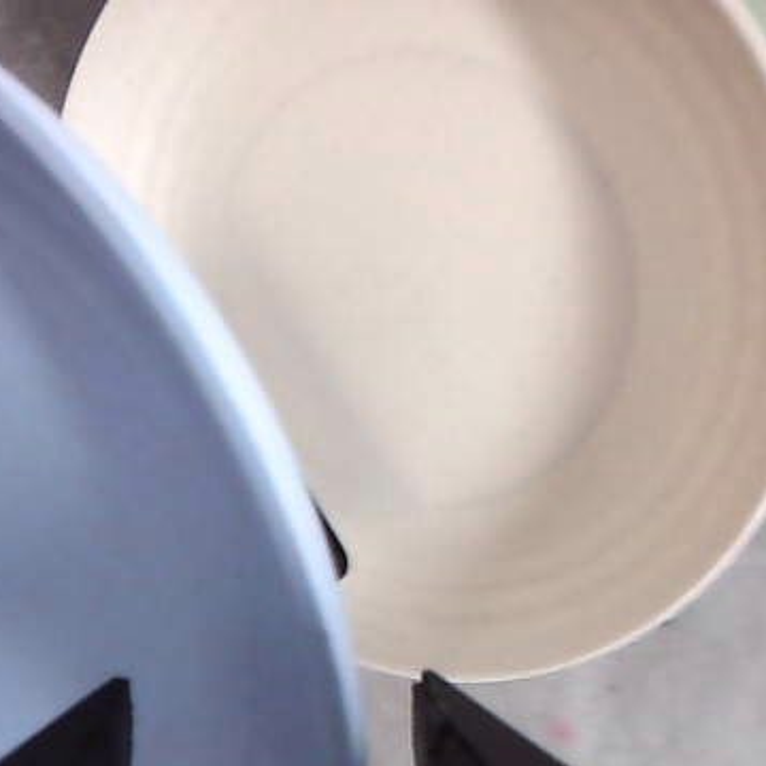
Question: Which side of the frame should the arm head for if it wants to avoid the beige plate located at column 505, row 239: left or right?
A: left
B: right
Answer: A

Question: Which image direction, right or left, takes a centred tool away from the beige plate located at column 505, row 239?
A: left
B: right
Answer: A

